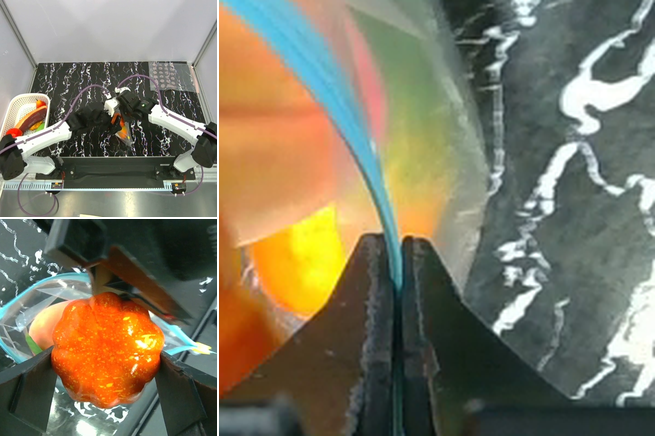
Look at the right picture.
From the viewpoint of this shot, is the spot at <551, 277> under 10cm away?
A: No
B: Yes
A: No
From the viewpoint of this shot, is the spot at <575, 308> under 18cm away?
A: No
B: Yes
A: No
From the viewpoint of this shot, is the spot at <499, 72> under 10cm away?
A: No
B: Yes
A: No
